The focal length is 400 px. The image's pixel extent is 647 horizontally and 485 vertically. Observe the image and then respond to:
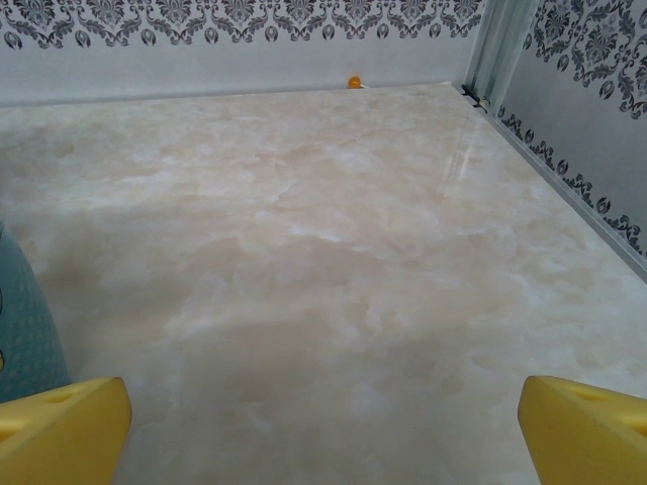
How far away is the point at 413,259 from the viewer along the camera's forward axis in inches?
9.65

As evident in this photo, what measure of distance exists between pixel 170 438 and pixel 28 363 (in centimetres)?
6.3

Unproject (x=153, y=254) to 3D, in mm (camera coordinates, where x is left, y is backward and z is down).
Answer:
(103, -239, 4)

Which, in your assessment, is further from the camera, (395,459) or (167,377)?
(167,377)

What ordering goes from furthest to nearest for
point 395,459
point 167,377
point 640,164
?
point 640,164 → point 167,377 → point 395,459

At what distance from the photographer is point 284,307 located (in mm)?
216

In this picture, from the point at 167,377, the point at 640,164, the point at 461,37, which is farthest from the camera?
the point at 461,37

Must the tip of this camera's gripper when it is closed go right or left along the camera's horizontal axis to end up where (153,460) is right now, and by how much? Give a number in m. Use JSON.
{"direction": "left", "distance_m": 0.070}

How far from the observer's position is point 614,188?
0.335 metres

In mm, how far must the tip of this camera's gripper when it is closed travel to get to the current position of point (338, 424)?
90

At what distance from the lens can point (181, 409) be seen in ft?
0.574

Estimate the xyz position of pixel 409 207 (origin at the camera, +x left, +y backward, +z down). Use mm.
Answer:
(-61, -280, -28)

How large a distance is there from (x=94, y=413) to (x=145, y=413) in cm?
10.6

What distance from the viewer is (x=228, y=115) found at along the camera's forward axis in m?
0.362

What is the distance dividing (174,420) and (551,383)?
15.0 centimetres

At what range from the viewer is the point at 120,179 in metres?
0.291

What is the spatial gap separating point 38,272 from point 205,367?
0.121 meters

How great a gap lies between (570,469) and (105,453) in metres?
0.095

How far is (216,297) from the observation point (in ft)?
0.718

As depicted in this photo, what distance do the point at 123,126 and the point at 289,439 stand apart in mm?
300

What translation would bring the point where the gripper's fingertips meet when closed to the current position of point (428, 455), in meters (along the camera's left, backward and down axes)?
(-0.043, -0.072, 0.052)

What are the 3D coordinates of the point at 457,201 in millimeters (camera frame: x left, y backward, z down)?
(-97, -287, -33)

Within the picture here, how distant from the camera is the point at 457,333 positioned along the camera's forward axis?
20.8 centimetres

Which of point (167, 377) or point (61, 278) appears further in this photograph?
point (61, 278)

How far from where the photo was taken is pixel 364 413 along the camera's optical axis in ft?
0.580

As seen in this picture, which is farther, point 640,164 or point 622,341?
point 640,164

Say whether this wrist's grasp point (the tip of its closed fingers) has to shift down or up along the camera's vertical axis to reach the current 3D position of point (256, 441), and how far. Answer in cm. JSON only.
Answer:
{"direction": "down", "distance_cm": 4.7}
